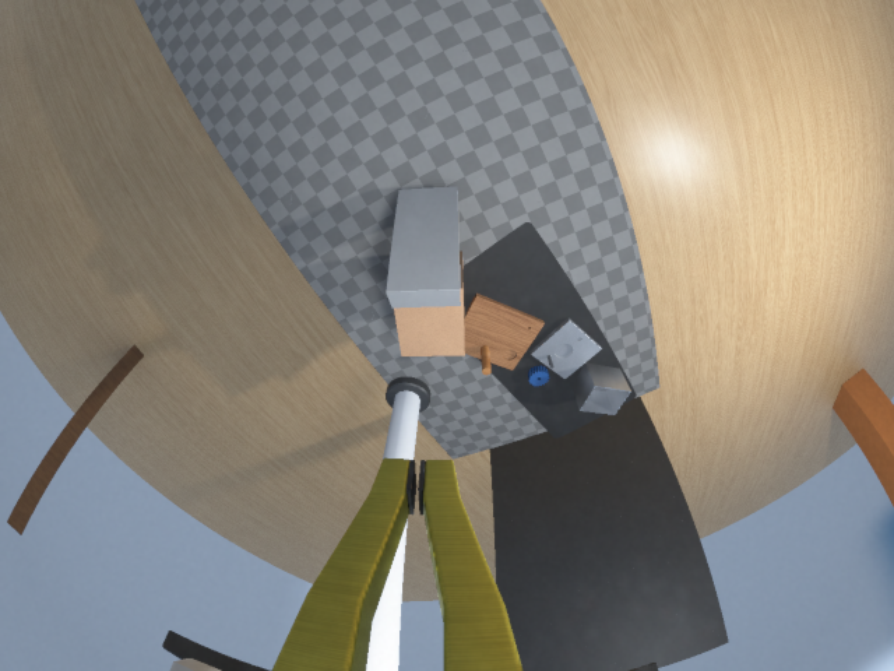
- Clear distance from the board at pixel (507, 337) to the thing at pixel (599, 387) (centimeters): 12.8
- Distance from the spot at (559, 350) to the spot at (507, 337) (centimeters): 10.6
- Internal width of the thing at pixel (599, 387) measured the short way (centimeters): 6.2
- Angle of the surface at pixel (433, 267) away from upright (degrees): 30
